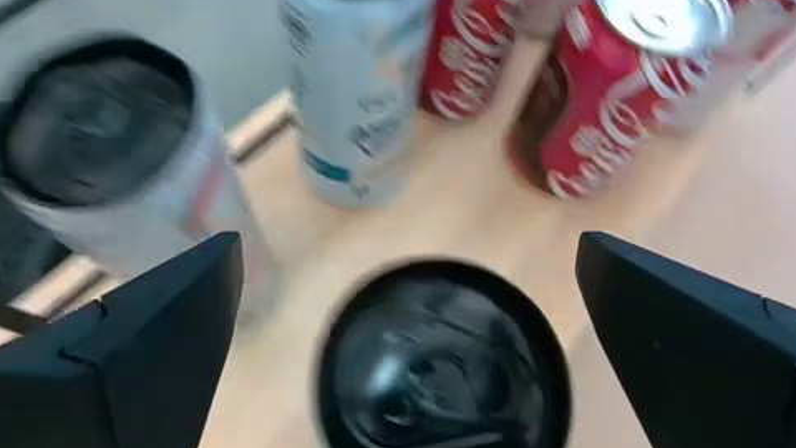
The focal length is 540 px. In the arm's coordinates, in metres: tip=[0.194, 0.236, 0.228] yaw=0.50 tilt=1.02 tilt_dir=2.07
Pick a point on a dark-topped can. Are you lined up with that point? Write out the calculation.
Dark-topped can: pixel (115, 166)
Where the gripper would land if lowered straight down: (385, 429)
Offset right in the image ≈ -0.075 m
Offset up in the image ≈ 0.033 m
Image right, in the arm's axes = (cos(yaw), sin(yaw)) = (cos(0.50), sin(0.50)) = (0.878, 0.479)
Image up, in the arm's axes = (-sin(yaw), cos(yaw)) = (-0.479, 0.878)
Move = offset right * image right + offset up * image up = -0.075 * (0.878, 0.479) + 0.033 * (-0.479, 0.878) = (-0.082, -0.007) m
Goal = tip + move = (0.194, 0.236) + (-0.082, -0.007) = (0.112, 0.229) m
Length of the move = sqrt((-0.082)^2 + (-0.007)^2) = 0.082 m
Lined up (within 0.02 m)? 0.082 >= 0.02, so no
